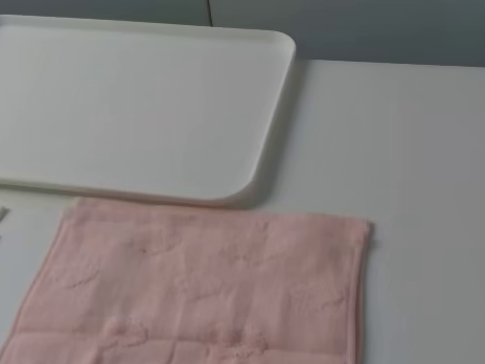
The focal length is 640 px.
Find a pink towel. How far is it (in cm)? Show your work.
Pixel: (198, 331)
Edges: (10, 335), (356, 359)
Size in the image = √((356 - 10)² + (359 - 335)²) = 347 px
Physical size ≈ 23.4 cm
Depth = focal length × physical size / size in the image = 640 × 23.4 / 347 = 43.2 cm
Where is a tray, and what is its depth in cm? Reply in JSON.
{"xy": [130, 110], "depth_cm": 59.6}
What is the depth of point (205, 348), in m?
0.418
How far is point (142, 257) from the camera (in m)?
0.480
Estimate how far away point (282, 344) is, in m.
0.417
